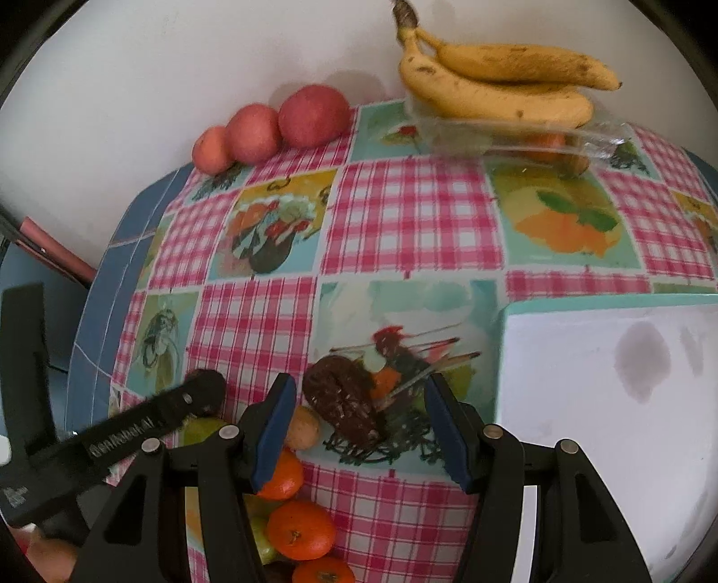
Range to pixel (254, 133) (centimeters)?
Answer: Roughly 25.1cm.
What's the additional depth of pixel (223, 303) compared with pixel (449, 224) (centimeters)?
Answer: Roughly 4.2cm.
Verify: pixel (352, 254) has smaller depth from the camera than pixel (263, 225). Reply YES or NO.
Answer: YES.
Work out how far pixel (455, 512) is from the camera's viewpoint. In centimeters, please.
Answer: Roughly 11.5cm.
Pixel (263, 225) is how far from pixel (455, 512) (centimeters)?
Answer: Roughly 26.4cm.
